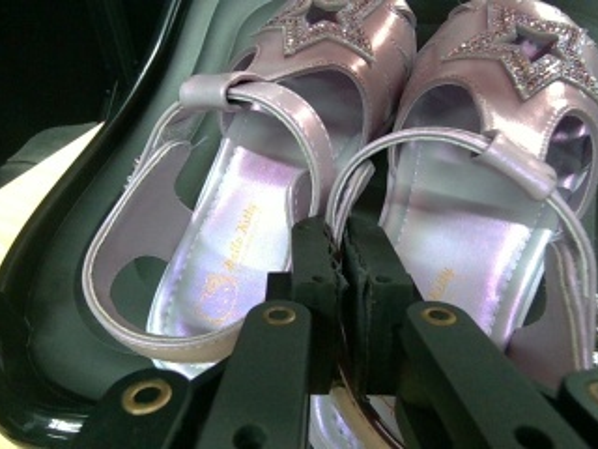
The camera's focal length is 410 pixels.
Q: What's the camera depth reading for the point at (180,238)? Use a full sentence.
A: The camera is separated from the point at (180,238) by 15.2 cm.
Q: Ranking the point at (430,343) and the point at (79,90) by distance from the camera, which comes out farther? Use a full sentence.
A: Of the point at (430,343) and the point at (79,90), the more remote from the camera is the point at (79,90).
Q: I'm trying to tell which is farther from the camera, the point at (331,77) or the point at (12,197). Use a full sentence.
A: Of the two, the point at (331,77) and the point at (12,197), the farther is the point at (12,197).
Q: I wonder if the point at (247,21) is further away from the camera than the point at (23,96).
A: no
Q: How long would a straight line from the point at (331,77) to the point at (430,343) be? Use a full sentence.
A: The point at (331,77) and the point at (430,343) are 10.3 cm apart.
